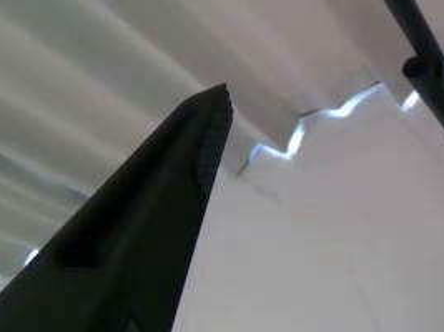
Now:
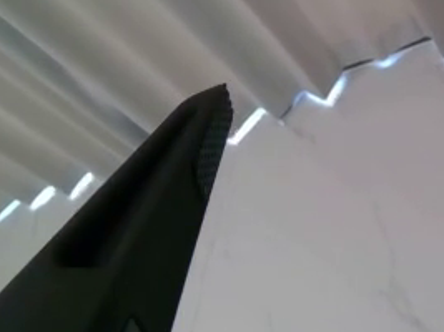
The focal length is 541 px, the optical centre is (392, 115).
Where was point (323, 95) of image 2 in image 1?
[281, 147]
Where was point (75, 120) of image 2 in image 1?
[13, 205]
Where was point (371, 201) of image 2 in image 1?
[346, 266]
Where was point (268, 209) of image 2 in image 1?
[238, 281]
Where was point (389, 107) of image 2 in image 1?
[352, 158]
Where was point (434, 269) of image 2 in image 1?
out of view
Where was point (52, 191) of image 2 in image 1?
out of view
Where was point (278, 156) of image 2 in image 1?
[241, 220]
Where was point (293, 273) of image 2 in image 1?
out of view
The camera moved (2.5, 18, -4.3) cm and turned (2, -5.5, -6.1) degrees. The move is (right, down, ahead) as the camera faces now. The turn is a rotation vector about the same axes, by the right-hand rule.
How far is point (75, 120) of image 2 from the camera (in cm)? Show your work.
In image 1: (13, 205)
Lens distortion: too large to triangulate
Estimated depth ≈ 157.9 cm
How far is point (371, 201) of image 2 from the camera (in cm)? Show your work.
In image 1: (346, 266)
Lens distortion: small
Without the rotation = (346, 266) rotated by (-2, 5.5, 6.1) degrees = (381, 283)
Parallax in y = 283 - 201 = 82 px
Pixels from centre = 283 - 115 = 168 px
Depth = (focal length * move down - pixels from centre * move ahead) / parallax = (541 * 18 - 168 * (-4.3)) / 82 = (9738 - (-722.4)) / 82 = 10460.4 / 82 = 127.6 cm
